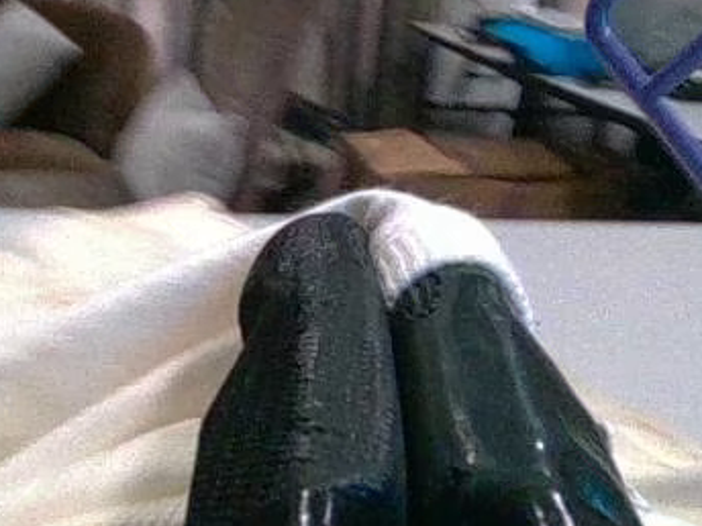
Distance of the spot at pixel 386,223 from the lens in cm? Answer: 9.8
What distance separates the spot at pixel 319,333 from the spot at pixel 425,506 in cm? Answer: 1.6
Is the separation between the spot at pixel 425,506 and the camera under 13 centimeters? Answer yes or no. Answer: yes
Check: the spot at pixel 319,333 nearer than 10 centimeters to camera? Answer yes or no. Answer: yes
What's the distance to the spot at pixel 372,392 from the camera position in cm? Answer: 6.7
